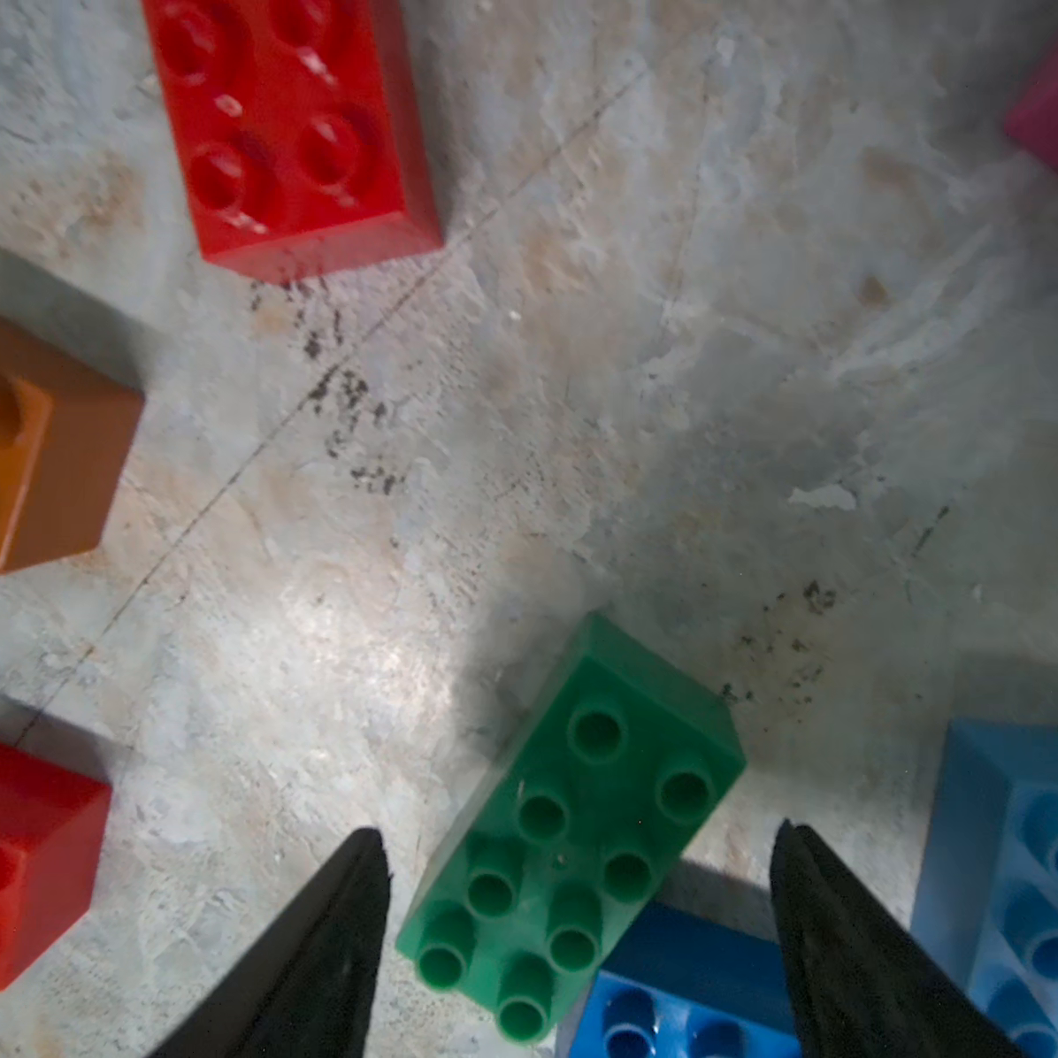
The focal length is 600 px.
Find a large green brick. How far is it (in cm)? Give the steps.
Location: (624, 757)
Endpoints: (488, 783), (654, 893)
Span in the image = √((654 - 488)² + (893 - 783)²) = 199 px
Physical span ≈ 3.2 cm
Depth = focal length · physical span / span in the image = 600 · 3.2 / 199 = 9.6 cm
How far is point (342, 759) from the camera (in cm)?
12.1
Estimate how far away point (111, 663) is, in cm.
12.1
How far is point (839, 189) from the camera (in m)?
0.10
